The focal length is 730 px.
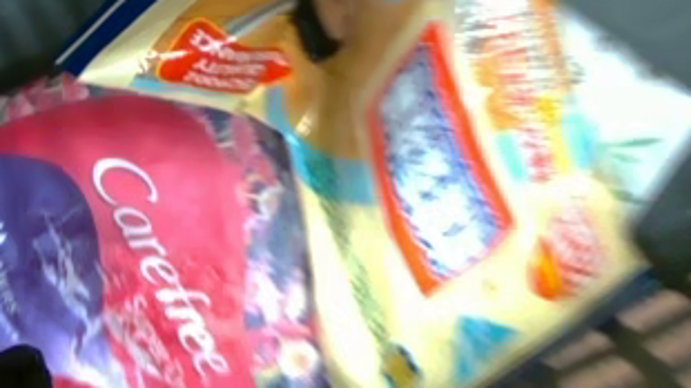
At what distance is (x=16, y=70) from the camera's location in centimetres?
27.0

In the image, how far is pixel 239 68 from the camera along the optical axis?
181 millimetres

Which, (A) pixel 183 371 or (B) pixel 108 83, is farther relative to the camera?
(A) pixel 183 371

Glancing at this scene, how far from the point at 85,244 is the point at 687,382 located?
204 millimetres

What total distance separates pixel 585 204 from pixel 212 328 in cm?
14.1

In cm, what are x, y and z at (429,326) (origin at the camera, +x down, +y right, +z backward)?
(4.3, 2.8, -24.2)

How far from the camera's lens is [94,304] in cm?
22.5

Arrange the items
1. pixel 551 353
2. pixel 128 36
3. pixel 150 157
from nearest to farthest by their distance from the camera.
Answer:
pixel 128 36 → pixel 150 157 → pixel 551 353

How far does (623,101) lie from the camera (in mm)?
271

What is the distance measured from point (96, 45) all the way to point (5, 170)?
7.4cm

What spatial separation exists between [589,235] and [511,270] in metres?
0.044

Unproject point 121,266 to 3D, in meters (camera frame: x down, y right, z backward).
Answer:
(0.021, -0.066, -0.225)

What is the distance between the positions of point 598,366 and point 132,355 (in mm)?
166

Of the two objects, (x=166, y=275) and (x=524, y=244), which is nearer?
(x=166, y=275)

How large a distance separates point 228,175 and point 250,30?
0.060 meters

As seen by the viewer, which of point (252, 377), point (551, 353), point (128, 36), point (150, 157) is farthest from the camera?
point (551, 353)

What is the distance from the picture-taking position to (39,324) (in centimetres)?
22.8

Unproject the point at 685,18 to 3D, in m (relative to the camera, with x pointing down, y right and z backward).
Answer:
(-0.074, 0.144, -0.289)

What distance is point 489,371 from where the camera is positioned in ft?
0.867

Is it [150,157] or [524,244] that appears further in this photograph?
[524,244]

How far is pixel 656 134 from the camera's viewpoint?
0.285m

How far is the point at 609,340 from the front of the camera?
11.19 inches

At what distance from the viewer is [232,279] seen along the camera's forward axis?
9.19 inches
